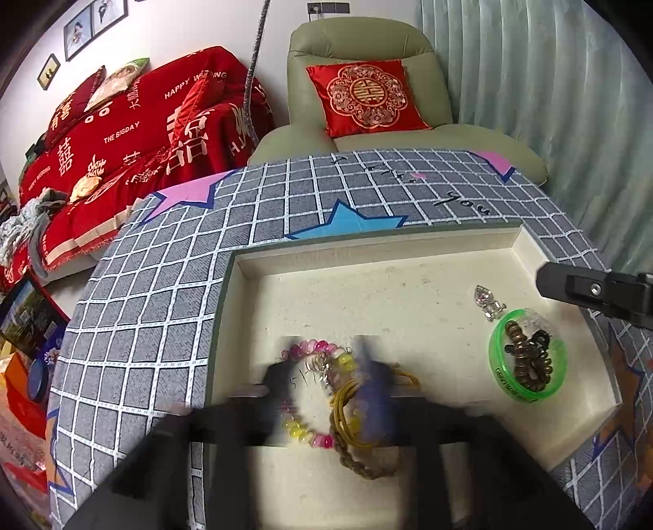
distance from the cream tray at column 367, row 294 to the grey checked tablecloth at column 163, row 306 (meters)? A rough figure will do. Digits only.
0.20
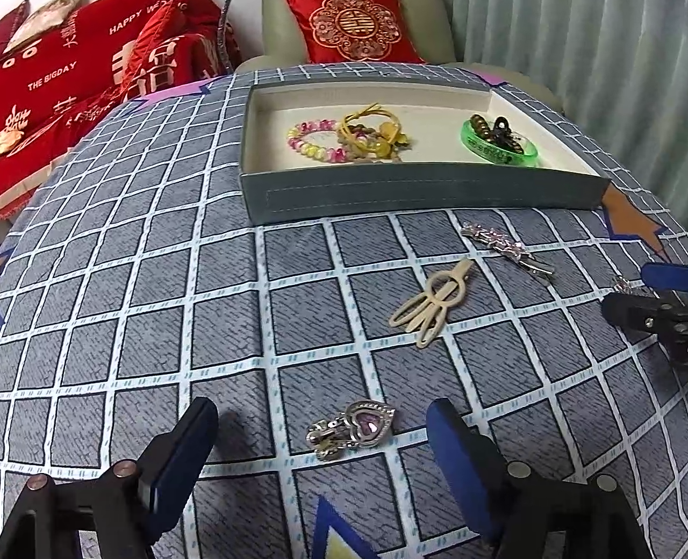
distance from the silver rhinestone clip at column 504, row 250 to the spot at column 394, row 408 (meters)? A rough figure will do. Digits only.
0.12
